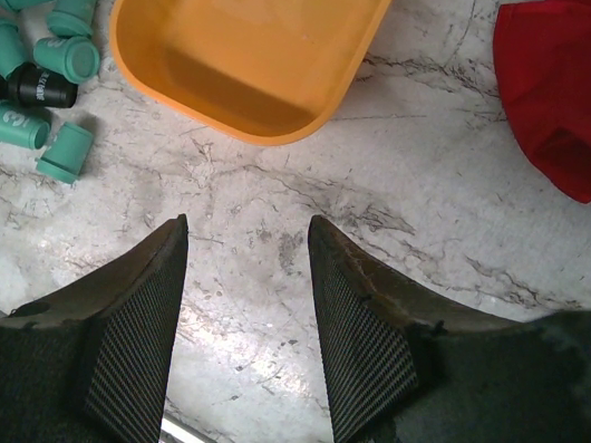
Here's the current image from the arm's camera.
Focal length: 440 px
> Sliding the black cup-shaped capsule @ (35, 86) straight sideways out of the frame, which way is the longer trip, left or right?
Right.
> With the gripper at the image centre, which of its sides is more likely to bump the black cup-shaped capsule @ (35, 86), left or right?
Left.
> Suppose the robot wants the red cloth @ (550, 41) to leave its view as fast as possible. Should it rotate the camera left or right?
Left.
